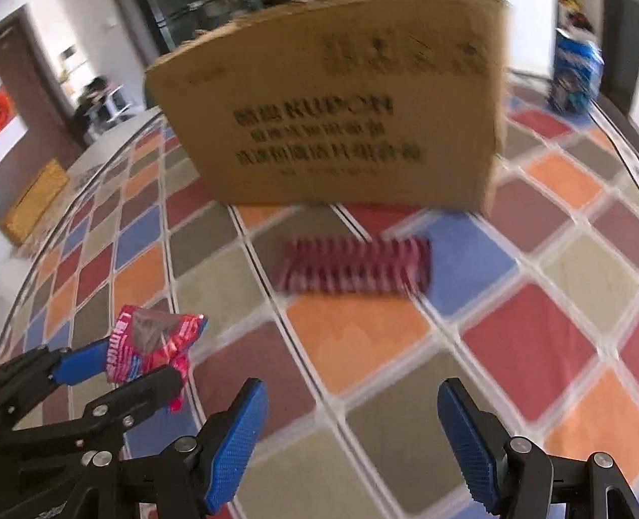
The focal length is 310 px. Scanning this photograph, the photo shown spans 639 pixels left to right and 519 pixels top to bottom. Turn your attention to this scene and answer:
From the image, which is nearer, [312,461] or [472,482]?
[472,482]

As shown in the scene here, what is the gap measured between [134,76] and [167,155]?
5.945ft

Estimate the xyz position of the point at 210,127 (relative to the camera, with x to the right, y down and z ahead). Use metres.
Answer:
(-0.079, -0.096, 0.200)

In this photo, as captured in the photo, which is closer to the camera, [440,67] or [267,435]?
[440,67]

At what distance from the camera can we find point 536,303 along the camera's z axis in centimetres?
14.8

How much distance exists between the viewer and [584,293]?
0.141 m

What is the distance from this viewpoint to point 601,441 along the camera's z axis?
0.289ft

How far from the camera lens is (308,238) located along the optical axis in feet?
0.705

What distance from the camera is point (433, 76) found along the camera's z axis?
0.422ft

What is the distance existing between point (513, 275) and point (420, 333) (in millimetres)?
72

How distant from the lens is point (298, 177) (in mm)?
222

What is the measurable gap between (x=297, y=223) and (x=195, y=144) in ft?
0.343

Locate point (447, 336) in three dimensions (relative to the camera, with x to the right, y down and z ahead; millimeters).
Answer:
(69, 41, 153)

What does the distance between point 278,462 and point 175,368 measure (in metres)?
0.071

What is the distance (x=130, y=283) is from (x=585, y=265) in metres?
0.373

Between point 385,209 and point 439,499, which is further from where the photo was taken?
point 385,209

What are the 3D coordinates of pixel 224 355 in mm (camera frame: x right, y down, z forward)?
(-61, 59, 183)

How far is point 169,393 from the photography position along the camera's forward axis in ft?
0.416

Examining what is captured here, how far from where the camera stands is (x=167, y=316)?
5.94 inches

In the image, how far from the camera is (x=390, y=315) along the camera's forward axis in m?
0.171

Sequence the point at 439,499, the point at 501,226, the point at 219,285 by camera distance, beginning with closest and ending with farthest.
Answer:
the point at 439,499, the point at 501,226, the point at 219,285

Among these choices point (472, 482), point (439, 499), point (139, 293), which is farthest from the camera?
point (139, 293)

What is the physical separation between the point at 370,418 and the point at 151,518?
15.8cm
